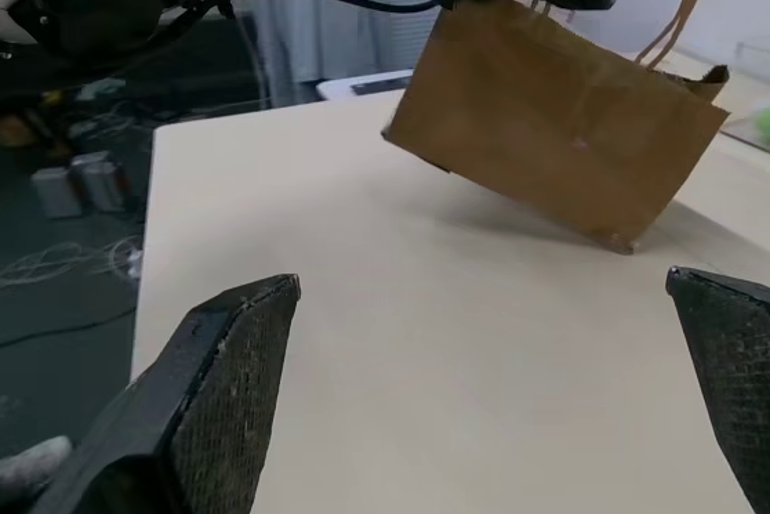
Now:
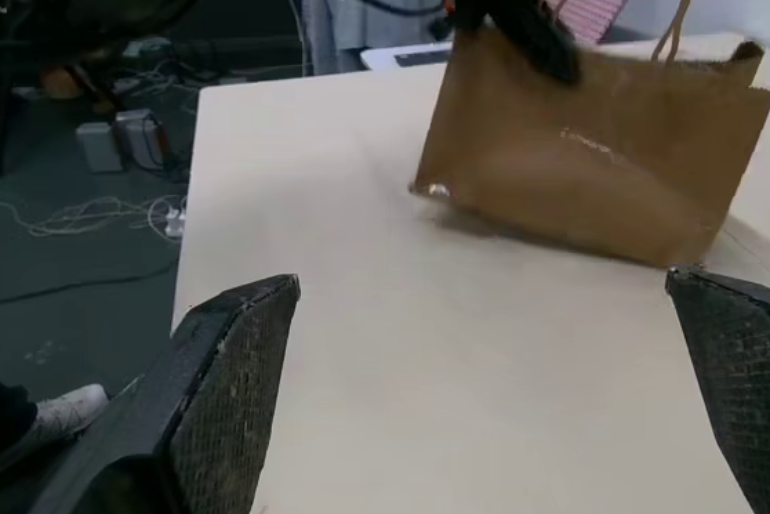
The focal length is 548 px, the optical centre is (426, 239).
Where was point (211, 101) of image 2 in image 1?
[168, 138]
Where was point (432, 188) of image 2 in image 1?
moved
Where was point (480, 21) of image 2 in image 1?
moved
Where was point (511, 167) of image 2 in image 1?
moved
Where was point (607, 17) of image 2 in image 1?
hidden
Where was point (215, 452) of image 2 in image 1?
on the gripper
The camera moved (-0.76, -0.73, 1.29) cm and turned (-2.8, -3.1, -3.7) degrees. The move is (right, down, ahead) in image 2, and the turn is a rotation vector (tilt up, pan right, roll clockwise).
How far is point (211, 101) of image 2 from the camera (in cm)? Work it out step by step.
Same point in image 1: (168, 138)
Lens distortion: small
With the camera's turn undone = (168, 138) rotated by (2.8, 3.1, 3.7) degrees = (209, 97)
Shift in y = 97 - 101 = -4 px, too small to triangulate
Depth by eye ≈ 62.7 cm
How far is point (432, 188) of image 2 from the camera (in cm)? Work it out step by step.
Same point in image 1: it moved, so can't triangulate
Depth by eye ≈ 39.4 cm
